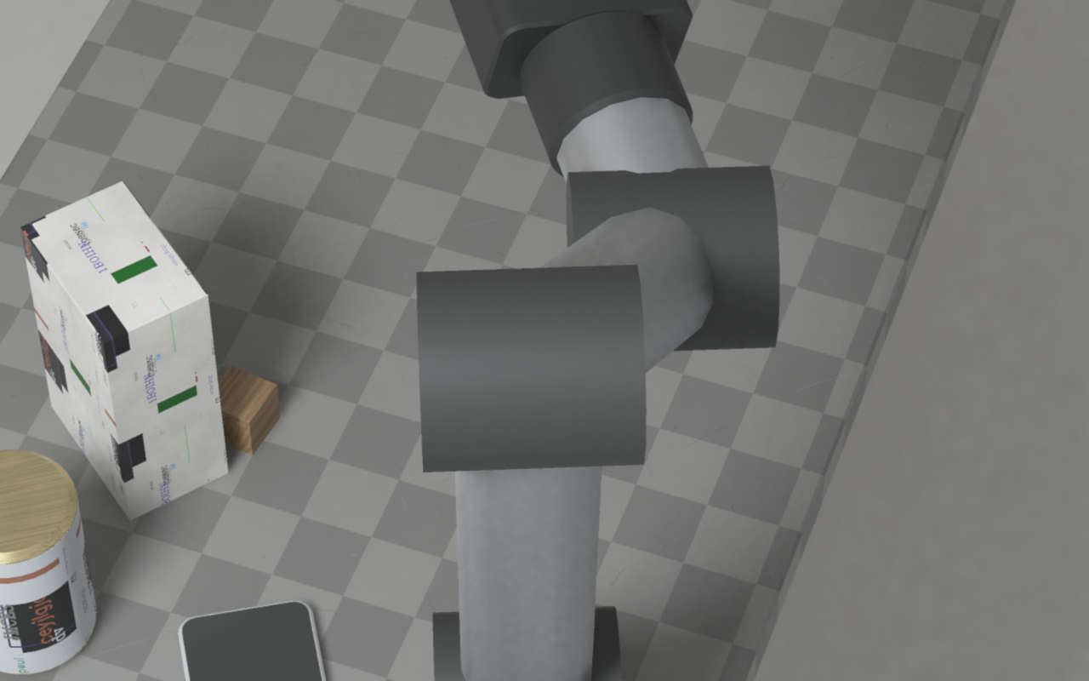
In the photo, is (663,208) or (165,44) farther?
(165,44)

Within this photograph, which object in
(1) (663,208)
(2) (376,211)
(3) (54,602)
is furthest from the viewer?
(2) (376,211)

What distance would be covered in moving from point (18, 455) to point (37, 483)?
0.071ft

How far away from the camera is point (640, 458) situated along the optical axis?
4.812 feet

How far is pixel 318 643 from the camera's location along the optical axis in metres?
1.903

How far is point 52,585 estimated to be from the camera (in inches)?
72.57

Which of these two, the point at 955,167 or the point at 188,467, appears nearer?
the point at 188,467

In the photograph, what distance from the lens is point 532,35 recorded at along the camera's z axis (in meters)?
1.661

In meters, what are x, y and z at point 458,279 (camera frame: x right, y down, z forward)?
(-0.036, -0.025, 1.463)

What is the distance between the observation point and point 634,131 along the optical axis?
1627 millimetres

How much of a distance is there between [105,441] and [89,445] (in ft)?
0.137

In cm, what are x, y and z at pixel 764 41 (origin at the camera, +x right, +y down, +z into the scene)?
(13.6, -18.5, 219.5)

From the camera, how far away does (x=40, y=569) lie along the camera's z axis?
1.827 meters

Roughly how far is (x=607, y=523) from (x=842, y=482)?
96.9cm

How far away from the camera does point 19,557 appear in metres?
1.815

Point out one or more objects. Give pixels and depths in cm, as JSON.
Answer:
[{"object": "block", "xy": [247, 409], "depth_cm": 197.3}]

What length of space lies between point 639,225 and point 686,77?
618 mm

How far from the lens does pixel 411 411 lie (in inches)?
79.18
